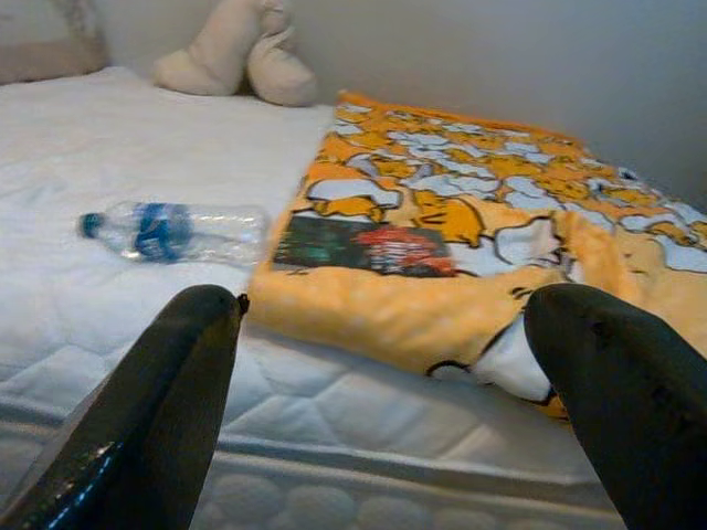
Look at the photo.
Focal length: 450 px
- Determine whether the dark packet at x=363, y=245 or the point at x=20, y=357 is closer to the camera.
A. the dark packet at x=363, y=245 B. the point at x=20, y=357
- B.
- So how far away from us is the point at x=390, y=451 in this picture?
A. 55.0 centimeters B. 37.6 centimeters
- B.
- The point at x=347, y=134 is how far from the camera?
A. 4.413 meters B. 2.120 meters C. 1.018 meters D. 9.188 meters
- C.
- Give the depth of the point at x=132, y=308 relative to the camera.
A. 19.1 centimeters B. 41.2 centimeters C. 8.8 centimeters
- B.
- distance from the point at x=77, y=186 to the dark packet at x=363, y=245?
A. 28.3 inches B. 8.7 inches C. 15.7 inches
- C.
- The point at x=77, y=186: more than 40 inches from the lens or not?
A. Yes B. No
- B.
